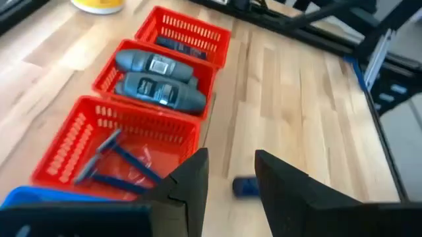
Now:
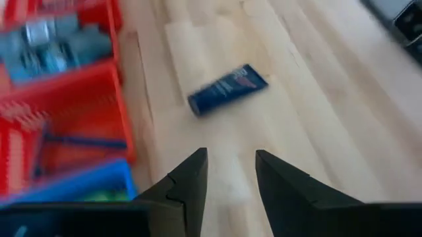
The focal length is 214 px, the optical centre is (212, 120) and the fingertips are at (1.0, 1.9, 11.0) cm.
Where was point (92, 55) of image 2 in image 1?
[188, 106]
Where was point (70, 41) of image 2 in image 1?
[179, 87]
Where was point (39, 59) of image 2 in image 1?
[151, 89]
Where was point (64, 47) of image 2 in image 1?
[174, 91]
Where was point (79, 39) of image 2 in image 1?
[184, 88]
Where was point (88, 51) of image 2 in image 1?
[187, 102]
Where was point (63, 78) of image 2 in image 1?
[159, 111]
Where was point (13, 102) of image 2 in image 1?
[109, 105]
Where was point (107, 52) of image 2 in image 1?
[199, 108]
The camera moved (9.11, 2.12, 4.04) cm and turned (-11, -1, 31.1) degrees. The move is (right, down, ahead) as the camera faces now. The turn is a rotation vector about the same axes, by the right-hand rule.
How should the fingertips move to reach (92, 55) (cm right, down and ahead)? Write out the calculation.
Same point in image 1: (188, 106)
Lens distortion: small
Without the rotation = (188, 106) rotated by (11, 1, -31.1) degrees = (176, 80)
Shift in x = 176 - 92 = 84 px
Pixels from centre = 176 - 212 = -36 px
Depth = (focal length · move right - pixels from centre · move ahead) / shift = (214 · 9.11 - (-36) · 4.04) / 84 = (1949.54 - (-145.44)) / 84 = 2094.98 / 84 = 24.9 cm
Right of the camera ≈ -14.1 cm
Down from the camera ≈ -7.7 cm
From the fingertips = (right, down, depth) - fingertips = (-14.1, -7.7, 24.9) - (1.0, 1.9, 11.0) = (-15.1, -9.6, 13.9) cm
Between the fingers? no
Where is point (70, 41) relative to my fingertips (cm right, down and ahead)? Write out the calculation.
Same point in image 1: (179, 87)
Lens distortion: small
Without the rotation = (179, 87) rotated by (11, 1, -31.1) degrees = (158, 68)
Shift in x = 158 - 70 = 88 px
Pixels from centre = 158 - 212 = -54 px
Depth = (focal length · move right - pixels from centre · move ahead) / shift = (214 · 9.11 - (-54) · 4.04) / 88 = (1949.54 - (-218.16)) / 88 = 2167.7 / 88 = 24.6 cm
Right of the camera ≈ -16.6 cm
Down from the camera ≈ -9.2 cm
From the fingertips = (right, down, depth) - fingertips = (-16.6, -9.2, 24.6) - (1.0, 1.9, 11.0) = (-17.6, -11.1, 13.6) cm
Between the fingers? no
